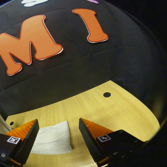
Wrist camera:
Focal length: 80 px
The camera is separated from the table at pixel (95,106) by 18.7 inches.
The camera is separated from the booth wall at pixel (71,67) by 17.6 inches.
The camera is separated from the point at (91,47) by 16.5 inches.
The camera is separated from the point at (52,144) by 9.6 inches.
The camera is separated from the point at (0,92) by 12.9 inches.
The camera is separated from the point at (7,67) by 10.6 inches.
